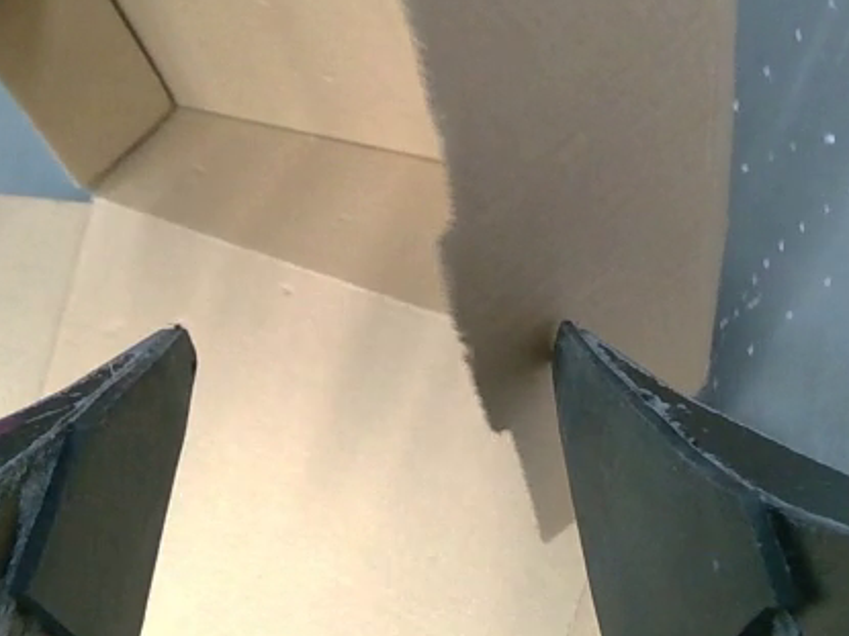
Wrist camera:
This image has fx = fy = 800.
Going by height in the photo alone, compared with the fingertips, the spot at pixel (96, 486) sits lower.
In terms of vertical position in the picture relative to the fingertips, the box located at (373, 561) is further down.
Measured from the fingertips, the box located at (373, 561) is 5.8 in away.
